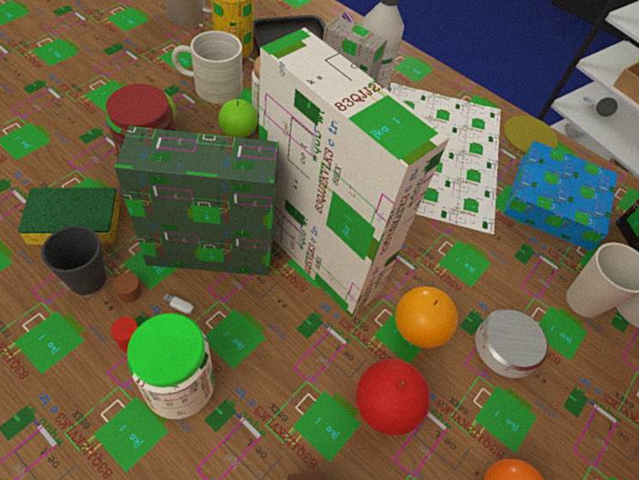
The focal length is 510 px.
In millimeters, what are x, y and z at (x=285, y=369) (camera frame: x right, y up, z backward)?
(-41, -160, -629)

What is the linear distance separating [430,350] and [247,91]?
1.793ft

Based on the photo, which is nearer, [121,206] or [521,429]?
[521,429]

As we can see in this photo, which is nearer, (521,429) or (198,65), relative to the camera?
(521,429)

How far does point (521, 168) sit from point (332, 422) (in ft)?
1.699

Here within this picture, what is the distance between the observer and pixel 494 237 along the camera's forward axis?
0.781m

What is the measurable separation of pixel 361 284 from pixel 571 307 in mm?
332

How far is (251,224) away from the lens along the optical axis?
599 mm

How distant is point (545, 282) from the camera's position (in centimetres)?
74.5

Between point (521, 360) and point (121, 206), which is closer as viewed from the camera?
point (521, 360)

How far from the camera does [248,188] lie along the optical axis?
54.5cm

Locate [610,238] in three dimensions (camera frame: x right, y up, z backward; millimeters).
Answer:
(459, 3, -806)

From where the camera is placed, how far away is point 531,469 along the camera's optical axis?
540 millimetres

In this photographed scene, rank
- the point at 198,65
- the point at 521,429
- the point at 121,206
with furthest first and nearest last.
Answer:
the point at 198,65, the point at 121,206, the point at 521,429

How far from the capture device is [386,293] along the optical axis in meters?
0.705

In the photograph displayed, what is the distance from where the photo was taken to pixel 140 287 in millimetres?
660

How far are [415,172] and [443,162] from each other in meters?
0.425

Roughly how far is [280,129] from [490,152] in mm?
473

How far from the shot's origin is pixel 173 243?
64.0 centimetres

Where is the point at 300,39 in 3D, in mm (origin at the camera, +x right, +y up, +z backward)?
(-19, 203, -513)

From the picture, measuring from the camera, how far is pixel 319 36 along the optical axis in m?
1.012

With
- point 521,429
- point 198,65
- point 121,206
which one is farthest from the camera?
point 198,65

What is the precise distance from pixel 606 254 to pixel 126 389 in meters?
0.639
